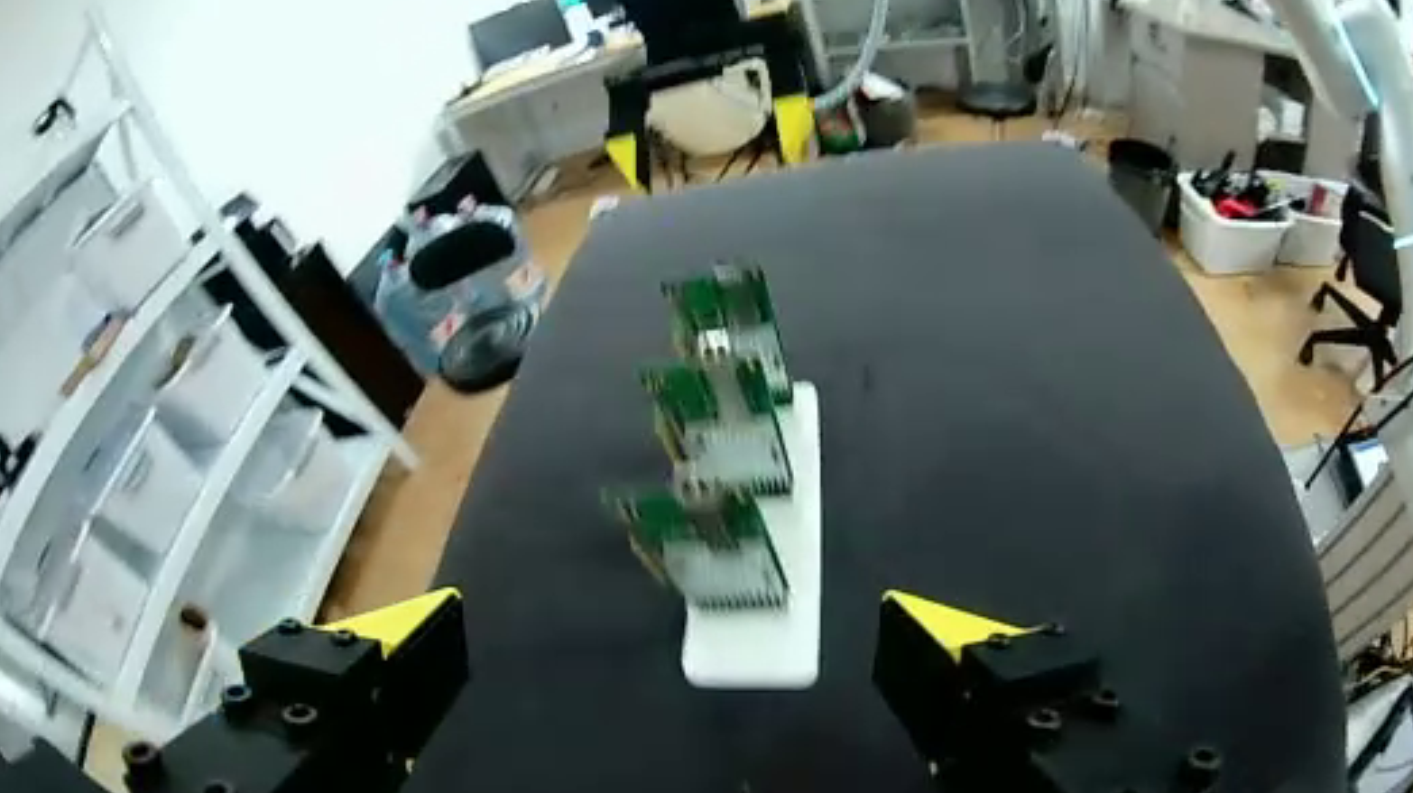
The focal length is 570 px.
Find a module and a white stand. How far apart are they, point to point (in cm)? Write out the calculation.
Module: at (705, 548), depth ~ 24.7 cm
White stand: at (734, 648), depth ~ 31.4 cm
Gap in the image plane ~ 8.7 cm
Depth gap = 31.4 - 24.7 = 6.7 cm
Straight-line distance = sqrt(gap in the image plane**2 + depth gap**2) = sqrt(8.7**2 + 6.7**2) = 11.0 cm
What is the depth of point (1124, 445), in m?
0.303
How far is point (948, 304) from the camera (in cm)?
45.3
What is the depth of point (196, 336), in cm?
111.2
